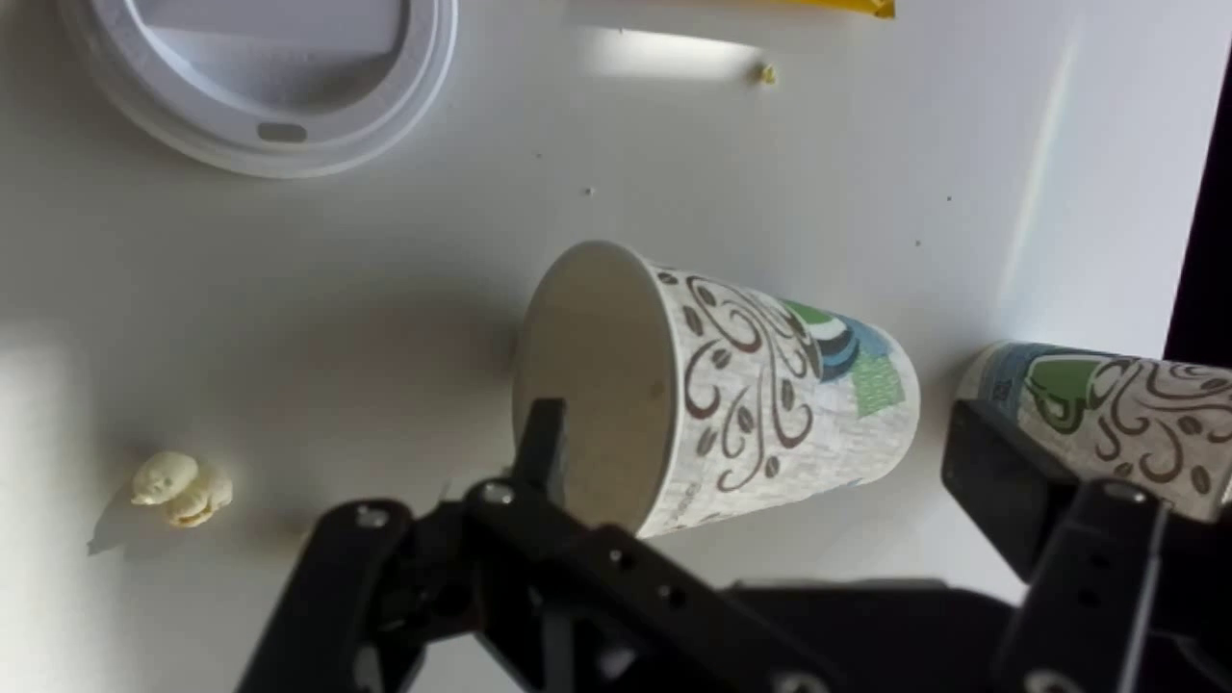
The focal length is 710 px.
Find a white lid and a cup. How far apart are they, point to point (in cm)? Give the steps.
White lid: at (280, 85), depth ≈ 17.5 cm
Cup: at (742, 393), depth ≈ 16.5 cm
Offset across the image ≈ 13.6 cm
Depth offset = 17.5 − 16.5 = 1.0 cm
Distance = √(offset across the image² + depth offset²) = √(13.6² + 1.0²) = 13.6 cm
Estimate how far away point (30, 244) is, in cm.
17.6
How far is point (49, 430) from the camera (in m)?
0.188
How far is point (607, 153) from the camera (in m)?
0.229
